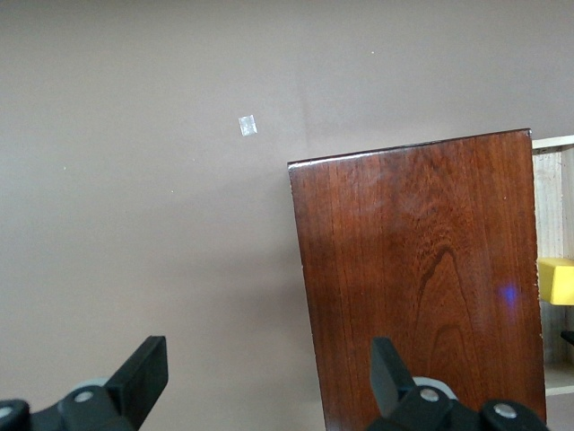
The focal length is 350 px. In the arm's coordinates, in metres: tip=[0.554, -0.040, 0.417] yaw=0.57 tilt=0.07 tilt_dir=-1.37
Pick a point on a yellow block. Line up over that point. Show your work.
Yellow block: at (554, 269)
Spot straight below the gripper: (290, 217)
Error right in the picture ≈ 0.325 m
Error up in the picture ≈ -0.045 m
Picture right, in the arm's axes = (cos(yaw), sin(yaw)) = (cos(0.57), sin(0.57)) = (0.842, 0.540)
Picture up, in the arm's axes = (-sin(yaw), cos(yaw)) = (-0.540, 0.842)
Move = error right × picture right + error up × picture up = 0.325 × (0.842, 0.540) + (-0.045) × (-0.540, 0.842) = (0.298, 0.138) m
Goal = tip + move = (0.554, -0.040) + (0.298, 0.138) = (0.852, 0.098) m
Distance to move = √(0.298² + 0.138²) = 0.328 m
Lined up before the move (within 0.02 m)? 0.328 ≥ 0.02, so no
